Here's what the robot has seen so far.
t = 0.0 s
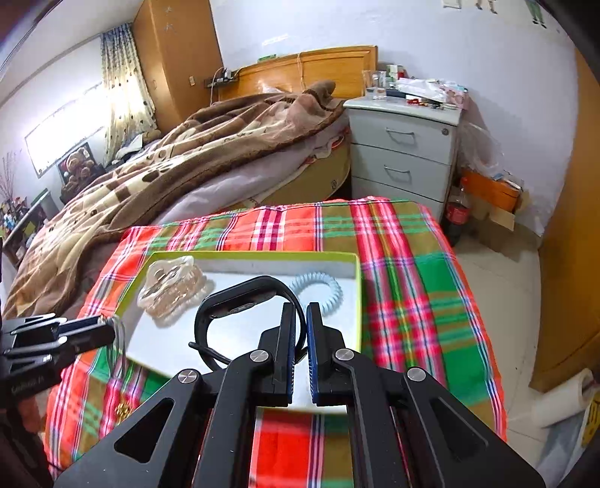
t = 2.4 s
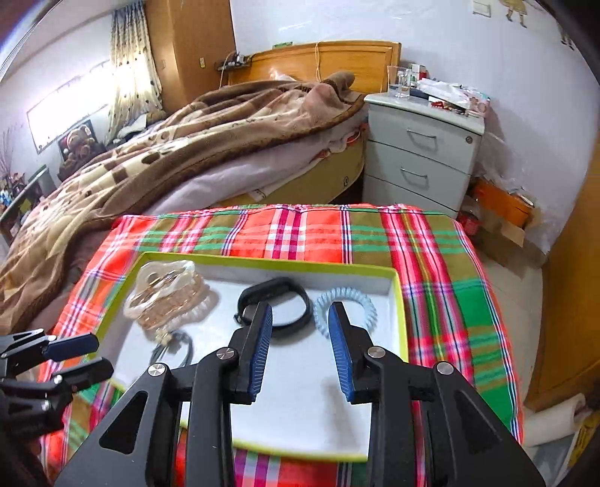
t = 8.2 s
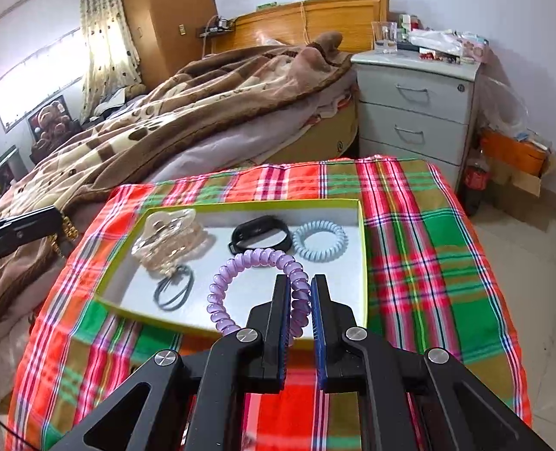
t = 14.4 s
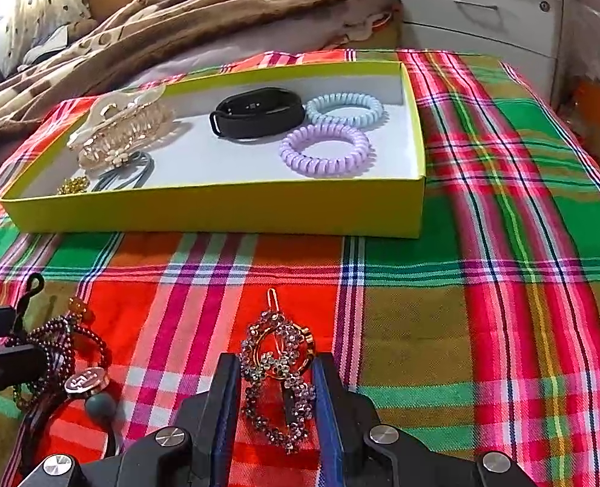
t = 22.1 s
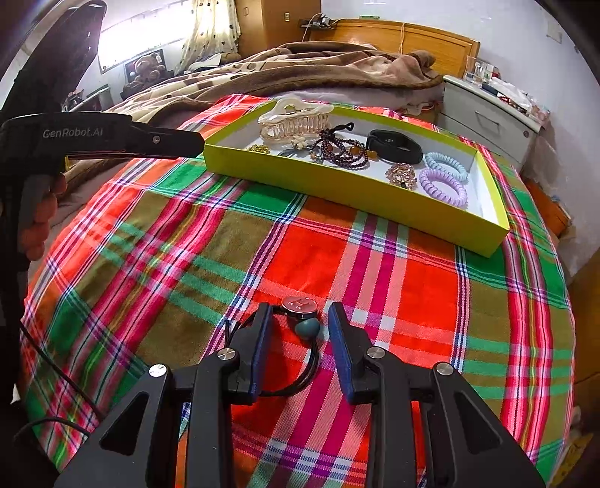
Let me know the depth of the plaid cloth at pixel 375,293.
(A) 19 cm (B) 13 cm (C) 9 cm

B

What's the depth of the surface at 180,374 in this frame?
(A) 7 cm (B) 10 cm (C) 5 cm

A

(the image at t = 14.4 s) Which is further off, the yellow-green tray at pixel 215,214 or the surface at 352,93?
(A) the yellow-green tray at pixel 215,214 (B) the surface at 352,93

B

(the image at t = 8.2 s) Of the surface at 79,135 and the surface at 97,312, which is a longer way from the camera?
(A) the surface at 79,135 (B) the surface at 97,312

A

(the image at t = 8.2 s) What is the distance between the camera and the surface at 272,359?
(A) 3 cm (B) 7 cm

B

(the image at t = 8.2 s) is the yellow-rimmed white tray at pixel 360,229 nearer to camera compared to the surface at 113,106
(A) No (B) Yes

B

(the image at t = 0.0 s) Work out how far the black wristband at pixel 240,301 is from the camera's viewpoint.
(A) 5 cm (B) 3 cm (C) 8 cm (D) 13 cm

D

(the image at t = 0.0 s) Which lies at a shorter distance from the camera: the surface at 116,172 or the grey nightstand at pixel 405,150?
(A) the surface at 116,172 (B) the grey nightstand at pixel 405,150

B

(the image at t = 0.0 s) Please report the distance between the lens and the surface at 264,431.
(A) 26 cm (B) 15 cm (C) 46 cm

B

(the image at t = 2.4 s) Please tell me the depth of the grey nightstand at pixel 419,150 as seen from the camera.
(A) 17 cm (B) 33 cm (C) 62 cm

C

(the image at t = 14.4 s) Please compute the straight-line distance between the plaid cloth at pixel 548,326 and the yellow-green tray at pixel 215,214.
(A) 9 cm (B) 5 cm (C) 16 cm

C

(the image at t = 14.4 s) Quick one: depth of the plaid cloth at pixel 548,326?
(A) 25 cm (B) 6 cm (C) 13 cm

C

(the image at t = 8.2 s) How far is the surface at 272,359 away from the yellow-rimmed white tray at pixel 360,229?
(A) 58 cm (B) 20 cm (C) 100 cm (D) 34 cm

B

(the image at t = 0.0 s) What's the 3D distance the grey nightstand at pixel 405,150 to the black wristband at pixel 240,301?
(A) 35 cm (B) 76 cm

B

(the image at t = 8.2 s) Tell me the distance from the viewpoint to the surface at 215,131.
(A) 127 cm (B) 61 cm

B

